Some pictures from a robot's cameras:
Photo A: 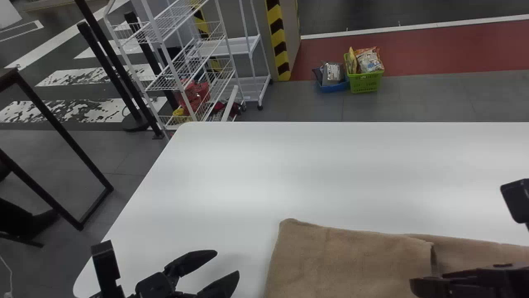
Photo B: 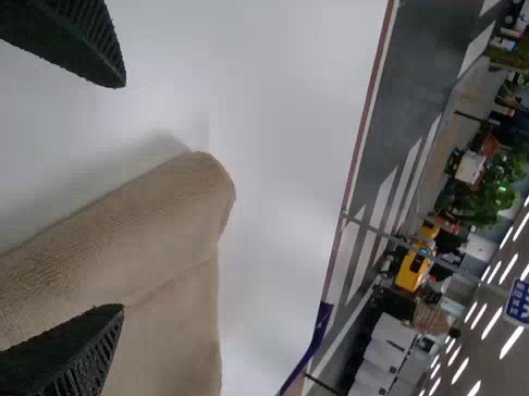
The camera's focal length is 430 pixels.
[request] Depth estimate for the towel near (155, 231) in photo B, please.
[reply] Maybe 0.31 metres.
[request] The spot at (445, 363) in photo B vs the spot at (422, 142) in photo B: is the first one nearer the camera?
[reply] No
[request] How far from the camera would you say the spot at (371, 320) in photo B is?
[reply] 8.62 metres.
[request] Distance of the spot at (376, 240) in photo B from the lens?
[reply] The depth is 6.03 metres.
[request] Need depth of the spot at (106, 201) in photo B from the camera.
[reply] Maybe 0.29 metres.
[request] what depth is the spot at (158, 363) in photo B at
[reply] The depth is 0.41 metres.
